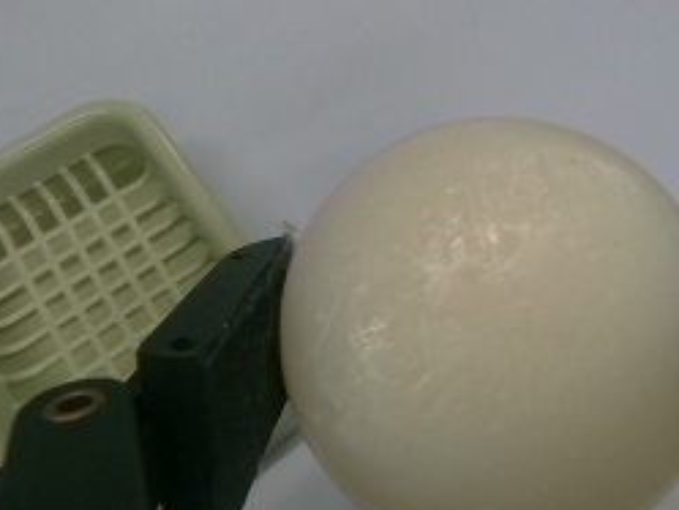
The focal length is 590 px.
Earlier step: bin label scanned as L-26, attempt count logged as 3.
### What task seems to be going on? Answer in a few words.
Picking up or moving a ball

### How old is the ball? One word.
Unknown

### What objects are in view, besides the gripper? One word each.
Ball, basket

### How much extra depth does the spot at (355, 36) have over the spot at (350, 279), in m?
0.166

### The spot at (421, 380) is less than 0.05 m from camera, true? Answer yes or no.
No.

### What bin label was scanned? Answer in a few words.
Label L-26

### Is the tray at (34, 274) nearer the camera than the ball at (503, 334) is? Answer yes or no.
No.

